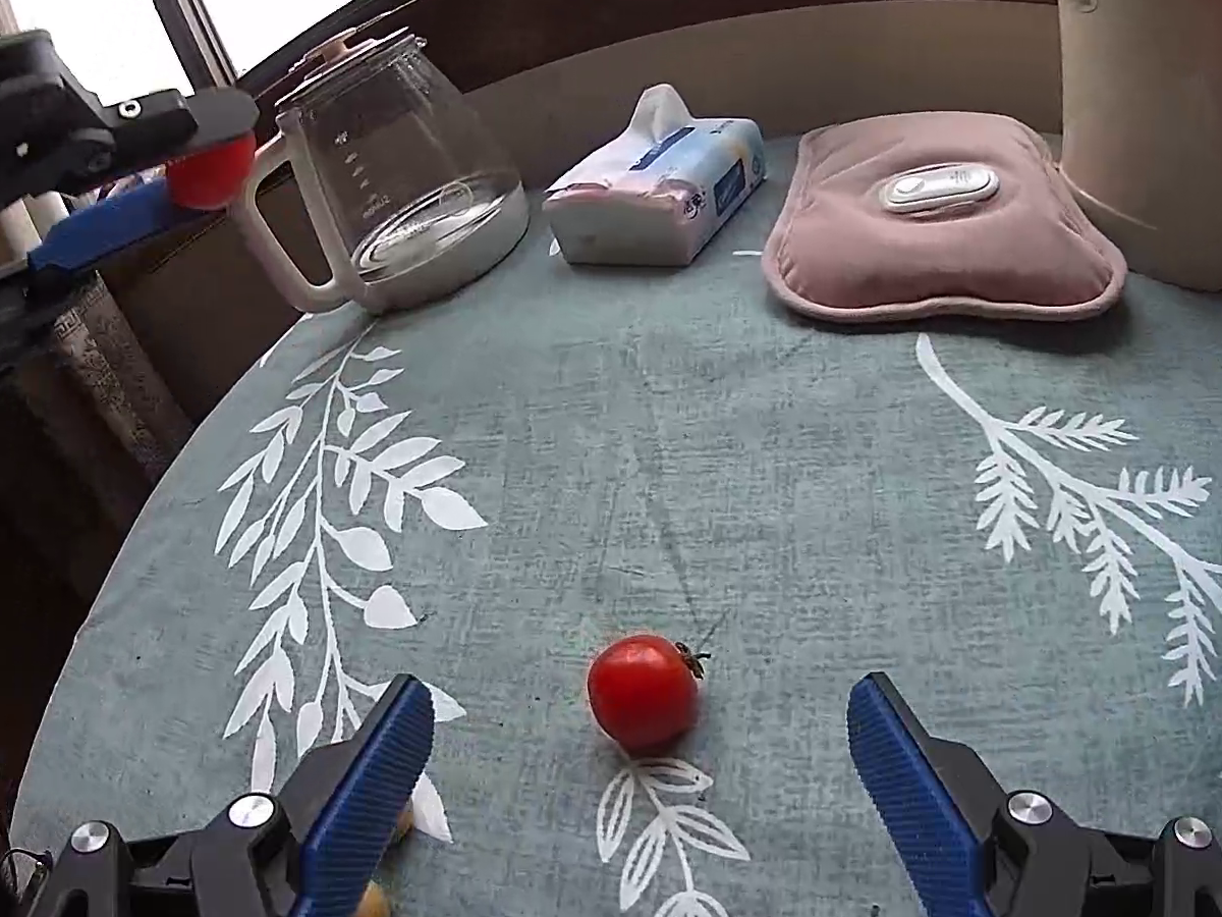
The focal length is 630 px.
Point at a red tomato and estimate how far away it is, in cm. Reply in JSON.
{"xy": [644, 680], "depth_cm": 15.6}
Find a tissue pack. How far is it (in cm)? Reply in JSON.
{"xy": [661, 187], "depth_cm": 30.4}
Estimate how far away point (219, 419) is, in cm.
38.4
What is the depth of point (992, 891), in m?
0.060
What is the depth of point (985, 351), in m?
0.215
